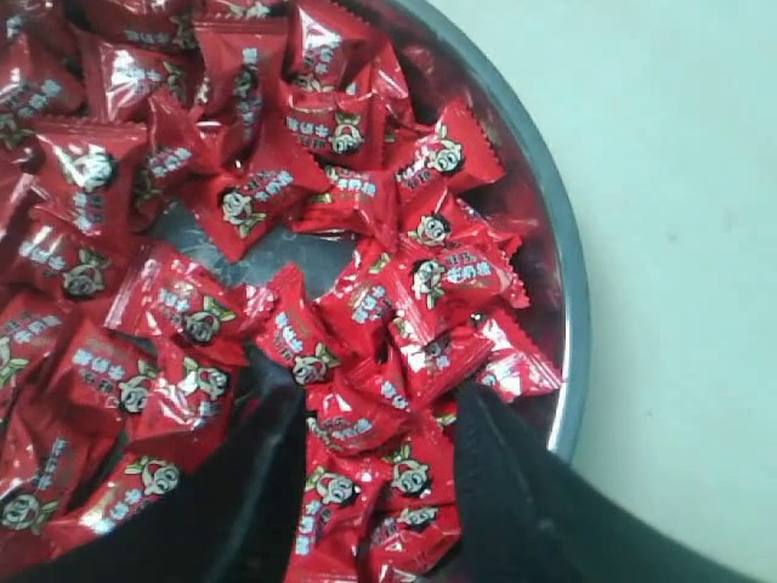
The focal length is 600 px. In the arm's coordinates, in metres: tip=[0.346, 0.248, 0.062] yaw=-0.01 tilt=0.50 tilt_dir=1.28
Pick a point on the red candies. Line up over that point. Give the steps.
Red candies: at (363, 304)
Where the gripper would land: (352, 398)
Offset right in the image ≈ 0.005 m
Offset up in the image ≈ 0.028 m
Image right, in the arm's axes = (cos(yaw), sin(yaw)) = (cos(-0.01), sin(-0.01)) = (1.000, -0.010)
Image up, in the arm's axes = (-sin(yaw), cos(yaw)) = (0.010, 1.000)
Move = offset right · image right + offset up · image up = 0.005 · (1.000, -0.010) + 0.028 · (0.010, 1.000) = (0.005, 0.028) m
Target = tip + move = (0.346, 0.248) + (0.005, 0.028) = (0.351, 0.276) m
Length of the move = √(0.005² + 0.028²) = 0.028 m
Lined up to begin with (within 0.02 m)? 0.028 ≥ 0.02, so no
